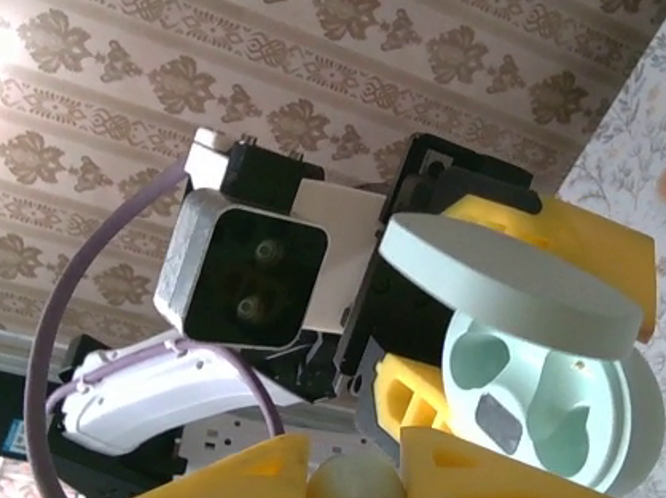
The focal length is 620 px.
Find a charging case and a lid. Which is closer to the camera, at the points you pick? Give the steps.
Charging case: pixel (553, 390), depth ≈ 13.0 cm
Lid: pixel (489, 276), depth ≈ 10.4 cm
Comparison: 10.4 < 13.0
Closer to the camera: lid
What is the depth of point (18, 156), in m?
0.703
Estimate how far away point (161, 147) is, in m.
0.715
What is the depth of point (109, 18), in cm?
63.8
